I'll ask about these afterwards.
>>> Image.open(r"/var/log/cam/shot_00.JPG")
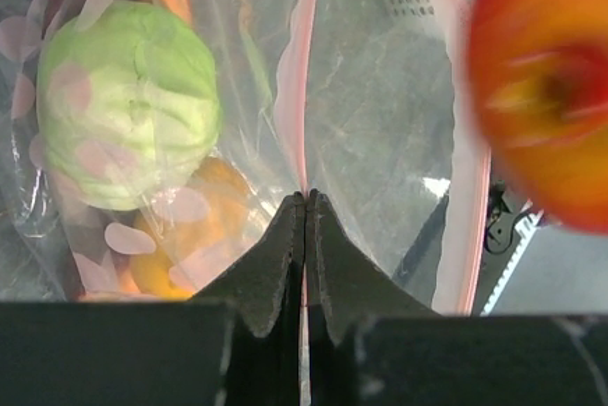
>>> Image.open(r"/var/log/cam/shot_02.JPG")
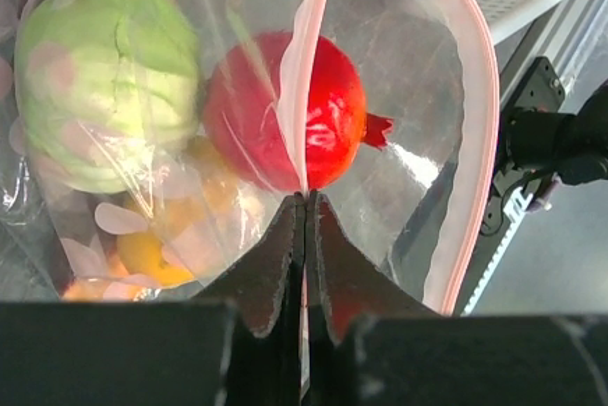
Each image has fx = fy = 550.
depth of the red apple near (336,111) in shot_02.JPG Close to 236 millimeters.
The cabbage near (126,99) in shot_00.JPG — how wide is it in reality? 85 millimeters
